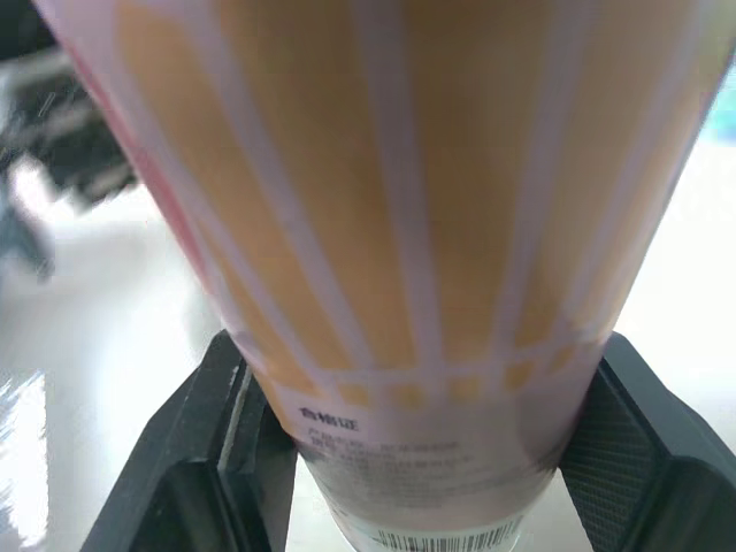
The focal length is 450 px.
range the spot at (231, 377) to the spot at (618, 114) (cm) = 5.7
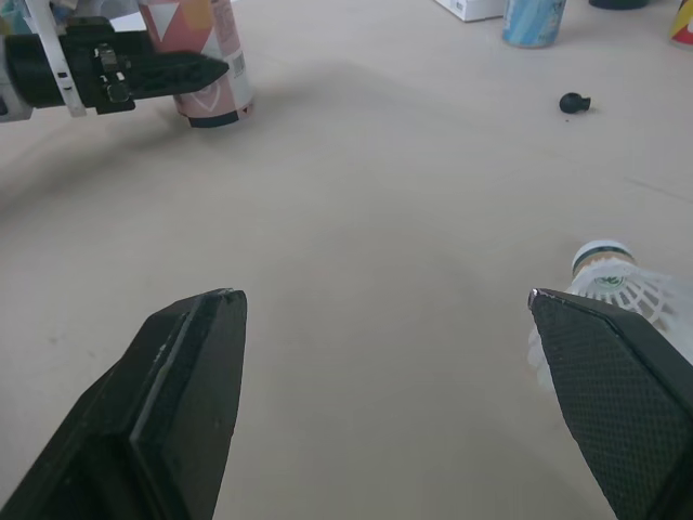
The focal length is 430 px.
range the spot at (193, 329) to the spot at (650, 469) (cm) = 7.3
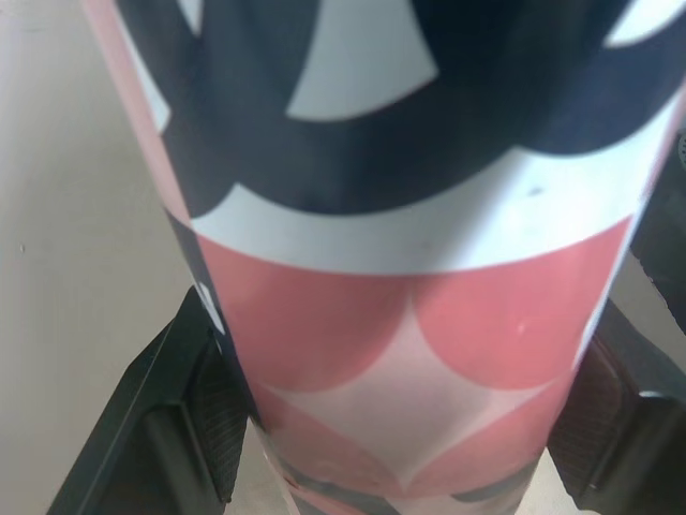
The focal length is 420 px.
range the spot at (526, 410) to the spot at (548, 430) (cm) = 1.3
